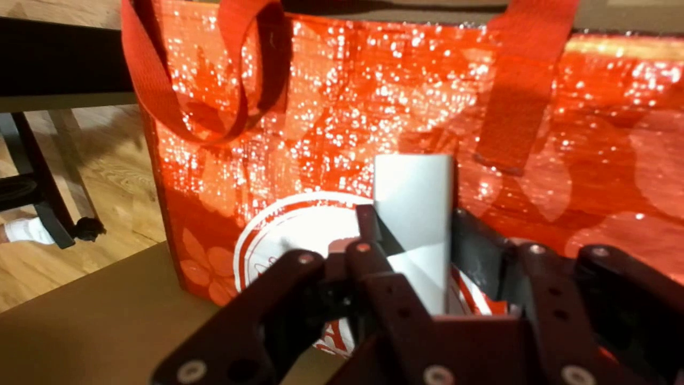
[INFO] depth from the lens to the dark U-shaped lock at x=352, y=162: No dark U-shaped lock in view
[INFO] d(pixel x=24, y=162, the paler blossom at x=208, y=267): 107.1 cm
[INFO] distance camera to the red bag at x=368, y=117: 17.4 cm
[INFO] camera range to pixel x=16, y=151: 103.2 cm
